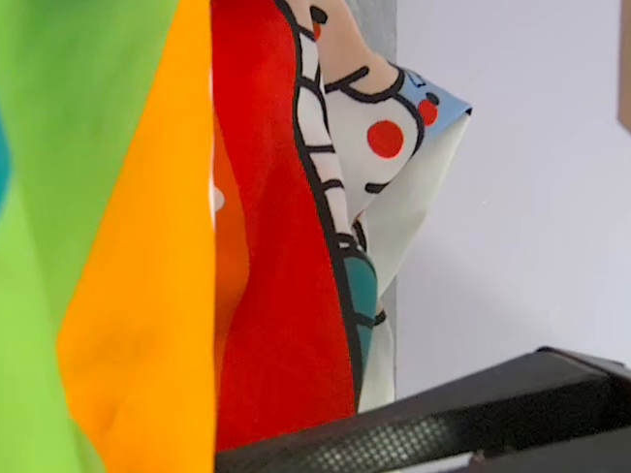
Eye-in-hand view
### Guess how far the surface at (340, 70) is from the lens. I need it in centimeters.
Approx. 23.9 cm.

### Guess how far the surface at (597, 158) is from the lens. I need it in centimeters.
Approx. 66.5 cm.

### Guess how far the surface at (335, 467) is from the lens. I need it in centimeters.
Approx. 10.8 cm.

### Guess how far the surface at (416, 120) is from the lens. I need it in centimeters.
Approx. 24.5 cm.

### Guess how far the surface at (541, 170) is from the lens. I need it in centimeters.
Approx. 67.4 cm.

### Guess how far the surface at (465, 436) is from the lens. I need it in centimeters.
Approx. 11.8 cm.

